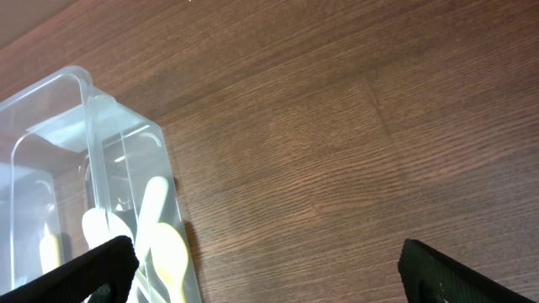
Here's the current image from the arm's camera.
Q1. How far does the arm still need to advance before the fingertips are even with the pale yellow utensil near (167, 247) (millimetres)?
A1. 107

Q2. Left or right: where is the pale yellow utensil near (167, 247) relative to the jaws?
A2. left

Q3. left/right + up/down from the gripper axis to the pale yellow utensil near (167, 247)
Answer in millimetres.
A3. left by 87, then down by 103

